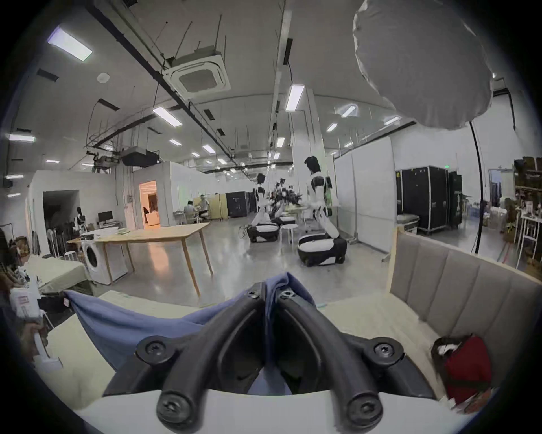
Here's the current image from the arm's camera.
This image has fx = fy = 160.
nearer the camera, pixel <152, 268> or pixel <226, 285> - pixel <226, 285>
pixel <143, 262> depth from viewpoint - 2.69 m
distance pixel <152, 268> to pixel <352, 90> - 8.40 m
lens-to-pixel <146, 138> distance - 5.72 m
